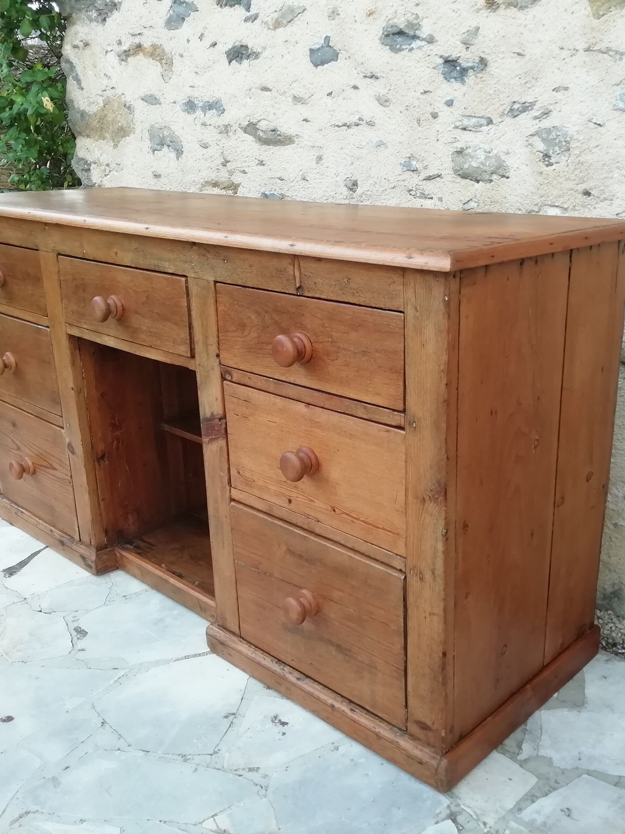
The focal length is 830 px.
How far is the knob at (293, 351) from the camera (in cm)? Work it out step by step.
Opposite edges: (270, 349), (312, 349)
True size ≈ 6.4 cm
Size in pixels = 312 − 270 = 42 px
Distance = focal length × true size / size in pixels = 830 × 6.4 / 42 = 126.5 cm
